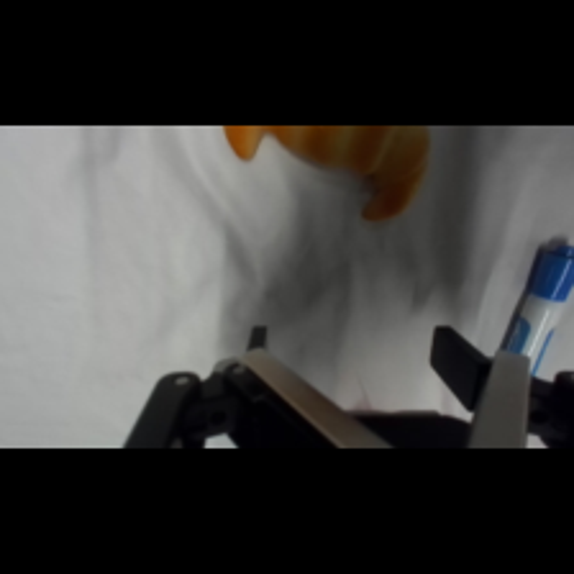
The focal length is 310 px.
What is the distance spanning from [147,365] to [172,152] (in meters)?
0.145

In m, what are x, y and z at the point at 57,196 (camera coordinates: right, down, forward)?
(-0.140, -0.058, 0.188)

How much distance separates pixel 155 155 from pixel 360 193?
118 mm

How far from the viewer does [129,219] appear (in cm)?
18.9

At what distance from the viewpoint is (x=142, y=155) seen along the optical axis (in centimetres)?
17.6

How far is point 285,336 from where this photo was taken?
0.207m

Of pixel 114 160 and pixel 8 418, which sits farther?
pixel 8 418

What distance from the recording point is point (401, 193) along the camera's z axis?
0.164 metres

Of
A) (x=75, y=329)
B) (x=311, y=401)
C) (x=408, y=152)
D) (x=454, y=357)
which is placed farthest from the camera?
(x=75, y=329)

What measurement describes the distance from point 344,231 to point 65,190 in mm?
169

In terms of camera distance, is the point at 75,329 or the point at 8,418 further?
the point at 8,418

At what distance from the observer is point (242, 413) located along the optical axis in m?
0.101

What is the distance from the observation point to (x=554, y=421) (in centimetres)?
10.0

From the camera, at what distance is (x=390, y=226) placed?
17.9 centimetres

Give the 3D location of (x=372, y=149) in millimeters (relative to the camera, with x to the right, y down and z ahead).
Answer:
(41, -69, 151)

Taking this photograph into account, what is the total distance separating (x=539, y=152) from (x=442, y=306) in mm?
94

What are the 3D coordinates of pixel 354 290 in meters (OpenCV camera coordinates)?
(0.042, 0.000, 0.193)

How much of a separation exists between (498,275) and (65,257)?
0.269 meters

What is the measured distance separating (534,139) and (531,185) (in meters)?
0.023

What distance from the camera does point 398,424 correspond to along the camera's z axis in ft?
0.278

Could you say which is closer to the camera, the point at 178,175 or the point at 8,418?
the point at 178,175

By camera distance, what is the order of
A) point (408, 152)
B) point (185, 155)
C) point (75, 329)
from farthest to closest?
point (75, 329), point (185, 155), point (408, 152)

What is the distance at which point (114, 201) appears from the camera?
0.611 ft
